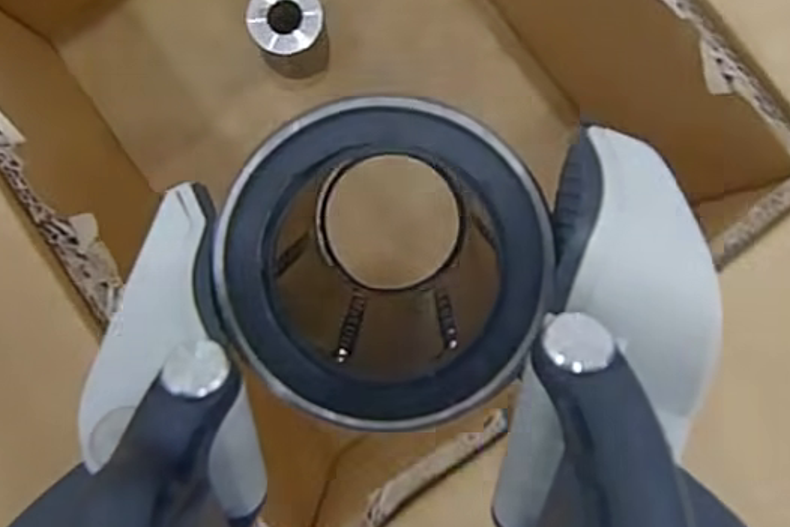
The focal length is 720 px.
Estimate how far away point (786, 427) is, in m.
0.234
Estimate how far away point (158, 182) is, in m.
0.396
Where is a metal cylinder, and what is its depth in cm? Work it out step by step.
Location: (286, 15)
Endpoints: (248, 32), (325, 24)
Size in pixels = sqrt((325 - 248)**2 + (32 - 24)**2) = 77 px
Real size ~ 3.8 cm
Distance = focal length * real size / size in pixels = 720 * 3.8 / 77 = 35.5 cm
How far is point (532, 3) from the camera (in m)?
0.363
